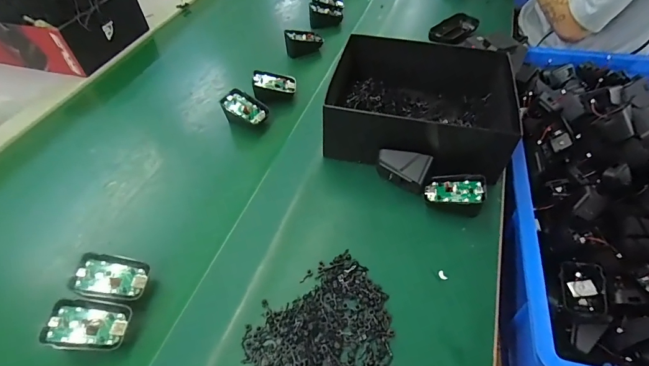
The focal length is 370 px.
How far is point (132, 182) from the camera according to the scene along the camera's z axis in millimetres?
490

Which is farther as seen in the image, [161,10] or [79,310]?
[161,10]

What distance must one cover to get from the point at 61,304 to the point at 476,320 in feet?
1.309

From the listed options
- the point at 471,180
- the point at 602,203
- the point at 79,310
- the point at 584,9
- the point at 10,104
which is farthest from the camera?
the point at 584,9

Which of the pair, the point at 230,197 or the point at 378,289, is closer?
the point at 378,289

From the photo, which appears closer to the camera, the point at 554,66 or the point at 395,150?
the point at 395,150

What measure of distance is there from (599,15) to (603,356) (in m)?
0.564

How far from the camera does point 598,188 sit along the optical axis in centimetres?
51.3

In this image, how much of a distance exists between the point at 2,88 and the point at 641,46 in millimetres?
1124

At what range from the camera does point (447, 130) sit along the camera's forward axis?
43.6cm

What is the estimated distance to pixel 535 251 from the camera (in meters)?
0.462

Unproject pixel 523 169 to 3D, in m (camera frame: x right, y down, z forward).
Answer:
(0.290, -0.019, 0.541)

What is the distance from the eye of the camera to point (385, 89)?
577mm

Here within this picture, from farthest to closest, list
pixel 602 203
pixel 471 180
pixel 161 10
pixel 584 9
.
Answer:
pixel 161 10, pixel 584 9, pixel 602 203, pixel 471 180

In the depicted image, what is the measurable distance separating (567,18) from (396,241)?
59.7 cm

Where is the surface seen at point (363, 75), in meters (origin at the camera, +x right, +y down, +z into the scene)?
(0.060, -0.167, 0.579)

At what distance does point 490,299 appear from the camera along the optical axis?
382 millimetres

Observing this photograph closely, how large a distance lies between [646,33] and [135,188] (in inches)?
36.55

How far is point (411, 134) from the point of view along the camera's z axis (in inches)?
18.07

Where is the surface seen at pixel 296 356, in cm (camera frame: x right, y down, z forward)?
(-2.5, 15.9, 34.2)

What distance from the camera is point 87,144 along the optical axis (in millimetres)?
538

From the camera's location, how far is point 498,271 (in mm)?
405

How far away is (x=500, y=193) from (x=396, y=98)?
205 mm
